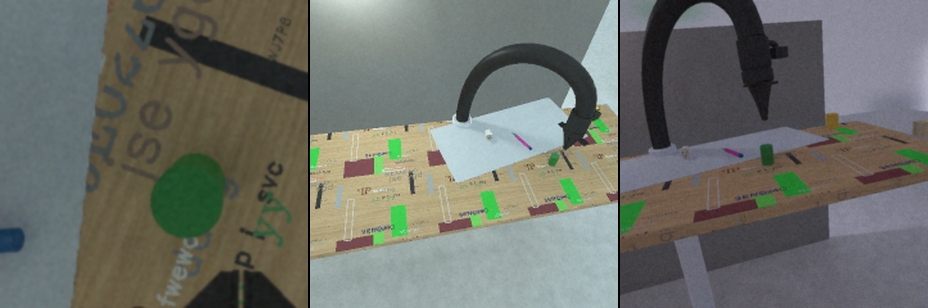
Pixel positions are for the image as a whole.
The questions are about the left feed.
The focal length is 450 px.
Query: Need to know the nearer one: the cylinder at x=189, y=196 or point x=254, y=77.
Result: the cylinder at x=189, y=196
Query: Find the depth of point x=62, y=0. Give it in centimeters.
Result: about 25.7 cm
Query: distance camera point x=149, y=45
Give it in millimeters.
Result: about 253 mm
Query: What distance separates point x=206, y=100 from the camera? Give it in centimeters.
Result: about 25.1 cm
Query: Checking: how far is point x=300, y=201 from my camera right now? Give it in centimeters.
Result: about 24.8 cm
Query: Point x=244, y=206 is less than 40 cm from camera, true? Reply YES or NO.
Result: YES
